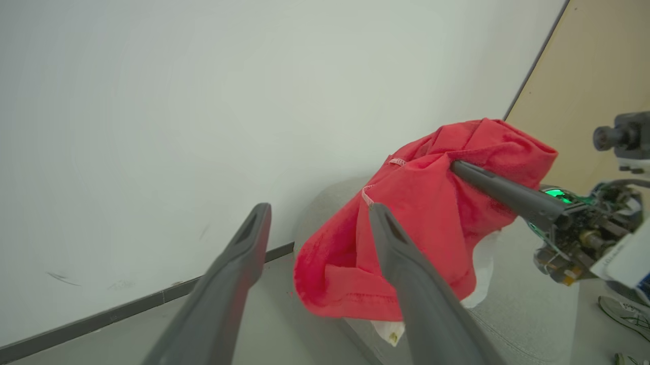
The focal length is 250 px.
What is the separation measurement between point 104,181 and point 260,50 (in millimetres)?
333

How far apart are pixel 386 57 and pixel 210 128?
0.475 metres

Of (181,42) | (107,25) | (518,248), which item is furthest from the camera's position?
(518,248)

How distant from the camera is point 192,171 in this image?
1.547ft

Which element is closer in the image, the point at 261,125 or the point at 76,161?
the point at 76,161

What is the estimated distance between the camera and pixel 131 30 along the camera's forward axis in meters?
0.314

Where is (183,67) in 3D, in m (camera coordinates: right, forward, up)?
(-0.215, 0.375, 0.168)

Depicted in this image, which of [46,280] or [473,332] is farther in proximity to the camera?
[46,280]

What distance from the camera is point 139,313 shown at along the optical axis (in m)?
0.548

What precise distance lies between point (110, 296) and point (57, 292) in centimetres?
9.3

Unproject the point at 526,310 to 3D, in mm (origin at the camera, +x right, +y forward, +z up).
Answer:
(317, 373, -209)

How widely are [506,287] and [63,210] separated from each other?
711 mm

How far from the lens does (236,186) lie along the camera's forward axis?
22.01 inches

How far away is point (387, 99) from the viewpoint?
0.747 metres

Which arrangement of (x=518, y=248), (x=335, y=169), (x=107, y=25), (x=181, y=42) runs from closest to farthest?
(x=107, y=25) → (x=181, y=42) → (x=518, y=248) → (x=335, y=169)

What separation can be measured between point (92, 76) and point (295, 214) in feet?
1.801

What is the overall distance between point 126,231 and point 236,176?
0.729 ft

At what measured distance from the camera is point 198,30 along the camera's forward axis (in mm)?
364

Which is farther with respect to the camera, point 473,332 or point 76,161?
point 76,161

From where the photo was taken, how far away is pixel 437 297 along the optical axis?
65mm

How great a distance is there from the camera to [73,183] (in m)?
0.355

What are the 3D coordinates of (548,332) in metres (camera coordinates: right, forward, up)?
(0.340, 0.356, -0.237)

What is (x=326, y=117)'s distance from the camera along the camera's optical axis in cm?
62.6
